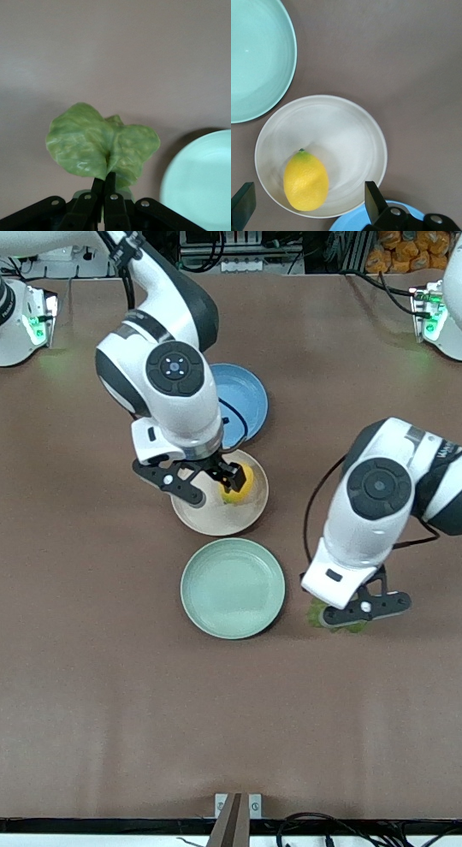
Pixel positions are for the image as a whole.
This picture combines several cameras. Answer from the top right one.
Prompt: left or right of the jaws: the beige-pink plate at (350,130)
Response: I'm going with right.

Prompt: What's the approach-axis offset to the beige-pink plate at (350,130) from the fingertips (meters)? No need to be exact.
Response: 0.12 m ahead.

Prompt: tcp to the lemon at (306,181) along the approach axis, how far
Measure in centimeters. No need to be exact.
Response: I'd say 8 cm.

